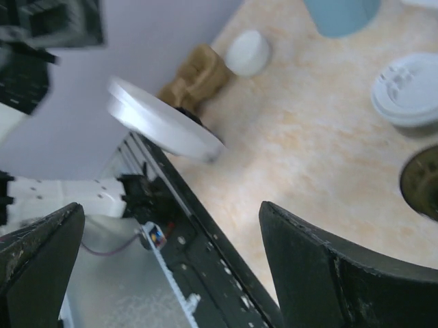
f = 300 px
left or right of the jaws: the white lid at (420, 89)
right
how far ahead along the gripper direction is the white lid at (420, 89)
about 204 millimetres
